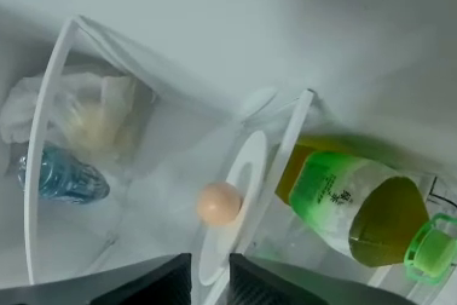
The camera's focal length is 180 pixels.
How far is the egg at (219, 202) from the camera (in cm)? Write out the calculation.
Actual span ≈ 4.4 cm
Endpoints: (205, 224), (231, 185)
Span in pixels = √((231 - 205)² + (224 - 185)²) = 47 px
Distance = focal length · actual span / span in pixels = 180 · 4.4 / 47 = 16.9 cm
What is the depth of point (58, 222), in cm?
40.7
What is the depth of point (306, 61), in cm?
9.1
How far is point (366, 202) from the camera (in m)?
0.111
